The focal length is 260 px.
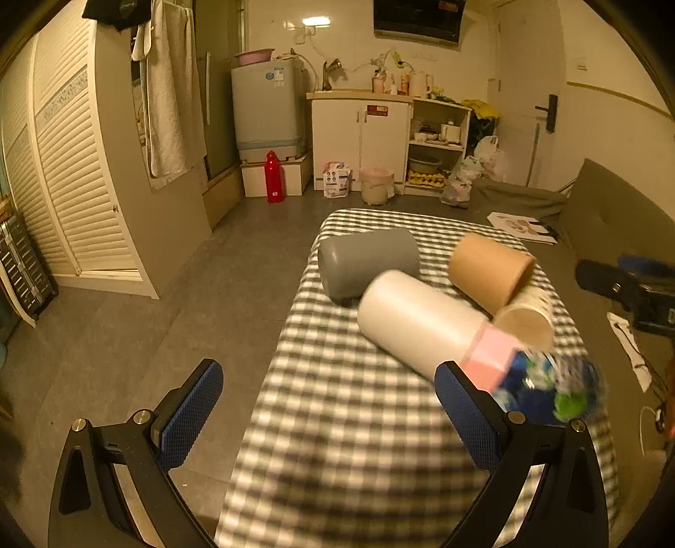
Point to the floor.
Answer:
[148,328]

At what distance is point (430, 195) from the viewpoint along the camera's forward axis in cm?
184.4

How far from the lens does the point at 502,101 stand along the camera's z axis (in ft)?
4.192

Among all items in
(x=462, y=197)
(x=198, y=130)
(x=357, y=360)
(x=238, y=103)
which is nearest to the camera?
(x=357, y=360)

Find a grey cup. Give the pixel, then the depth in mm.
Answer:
(367, 263), 253 mm

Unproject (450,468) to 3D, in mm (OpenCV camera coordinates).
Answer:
(94, 137, 146)

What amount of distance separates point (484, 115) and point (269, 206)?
181.8cm

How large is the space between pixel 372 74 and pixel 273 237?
1.614 meters

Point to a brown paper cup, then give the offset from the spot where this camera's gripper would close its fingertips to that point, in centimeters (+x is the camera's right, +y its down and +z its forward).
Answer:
(489, 274), offset (16.9, -5.0, 10.2)

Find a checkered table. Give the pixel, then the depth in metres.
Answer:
(337, 421), 0.184 metres

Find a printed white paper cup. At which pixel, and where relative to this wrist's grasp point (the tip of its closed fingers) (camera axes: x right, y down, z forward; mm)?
[526, 320], offset (184, -6, 55)

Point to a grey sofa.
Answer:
(600, 218)

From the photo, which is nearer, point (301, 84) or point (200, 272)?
point (200, 272)

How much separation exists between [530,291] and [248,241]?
1.370 meters

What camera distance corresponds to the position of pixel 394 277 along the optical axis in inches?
8.47

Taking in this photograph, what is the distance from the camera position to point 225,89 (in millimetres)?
1308

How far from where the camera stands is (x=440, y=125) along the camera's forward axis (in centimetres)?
162.4

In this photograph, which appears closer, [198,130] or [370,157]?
[198,130]

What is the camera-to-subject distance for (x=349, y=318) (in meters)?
0.268

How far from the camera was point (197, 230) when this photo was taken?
1.308 meters

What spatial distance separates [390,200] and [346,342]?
1.722 m

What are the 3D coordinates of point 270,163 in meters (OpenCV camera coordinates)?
(-0.394, -0.865, 1.610)

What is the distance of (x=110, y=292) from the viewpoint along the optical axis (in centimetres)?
105.9
